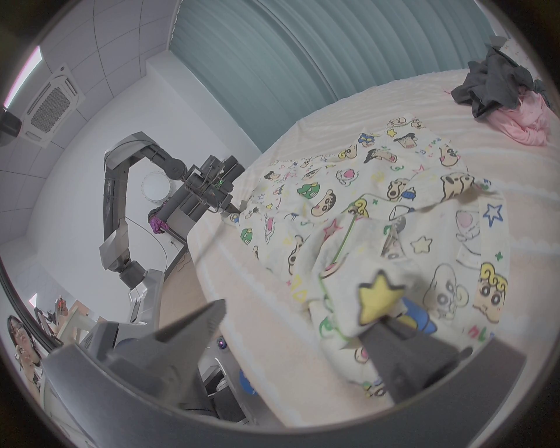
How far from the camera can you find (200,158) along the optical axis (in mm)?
2090

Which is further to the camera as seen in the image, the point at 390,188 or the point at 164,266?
the point at 164,266

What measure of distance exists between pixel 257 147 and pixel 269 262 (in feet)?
8.739

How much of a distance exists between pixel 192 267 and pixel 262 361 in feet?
6.332

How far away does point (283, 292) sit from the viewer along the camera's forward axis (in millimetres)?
180

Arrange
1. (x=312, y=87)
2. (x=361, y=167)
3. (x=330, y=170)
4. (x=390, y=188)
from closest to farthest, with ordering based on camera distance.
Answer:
1. (x=390, y=188)
2. (x=361, y=167)
3. (x=330, y=170)
4. (x=312, y=87)

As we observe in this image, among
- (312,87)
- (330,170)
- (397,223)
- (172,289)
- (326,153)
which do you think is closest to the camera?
(397,223)

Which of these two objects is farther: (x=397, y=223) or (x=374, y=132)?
(x=374, y=132)

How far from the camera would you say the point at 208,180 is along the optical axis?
38.9 cm

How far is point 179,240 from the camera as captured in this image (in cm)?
209.7

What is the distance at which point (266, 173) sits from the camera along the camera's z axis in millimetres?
532

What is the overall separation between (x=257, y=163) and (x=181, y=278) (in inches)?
69.80

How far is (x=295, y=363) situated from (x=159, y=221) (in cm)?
229.2

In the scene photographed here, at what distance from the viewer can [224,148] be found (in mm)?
2210

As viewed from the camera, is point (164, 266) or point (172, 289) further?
point (164, 266)

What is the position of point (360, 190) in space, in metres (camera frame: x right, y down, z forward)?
(0.116, -0.047, 0.197)

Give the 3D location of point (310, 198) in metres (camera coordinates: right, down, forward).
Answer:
(0.058, -0.048, 0.279)

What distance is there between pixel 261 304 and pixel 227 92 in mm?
2603

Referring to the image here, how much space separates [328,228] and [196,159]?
2.544 metres

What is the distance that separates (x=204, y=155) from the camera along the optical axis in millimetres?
2102

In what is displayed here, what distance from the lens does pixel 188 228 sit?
7.242 ft

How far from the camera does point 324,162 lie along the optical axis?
1.108ft

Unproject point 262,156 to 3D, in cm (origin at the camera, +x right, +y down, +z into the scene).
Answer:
(-12.2, -49.2, 104.3)
